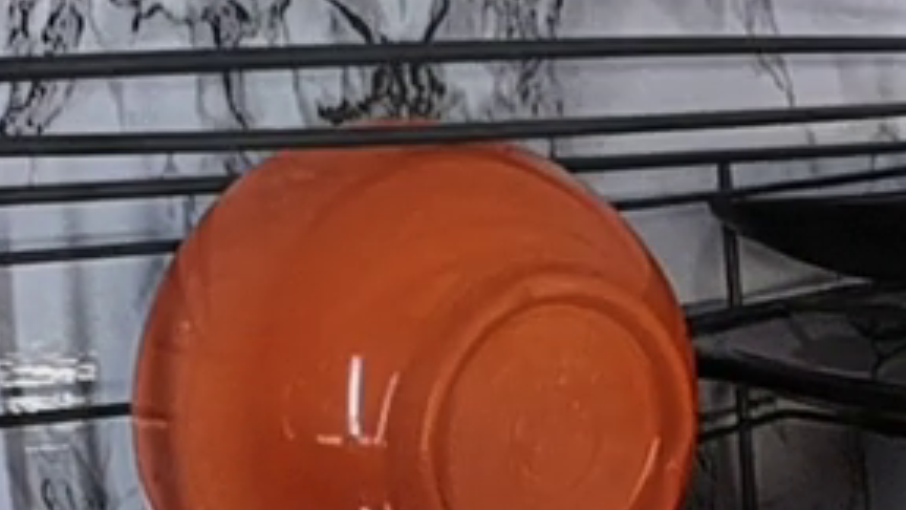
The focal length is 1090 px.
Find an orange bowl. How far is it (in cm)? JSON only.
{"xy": [416, 373], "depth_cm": 16.4}
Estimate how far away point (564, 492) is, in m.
0.173
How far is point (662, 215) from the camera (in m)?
0.280
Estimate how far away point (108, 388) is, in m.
0.211
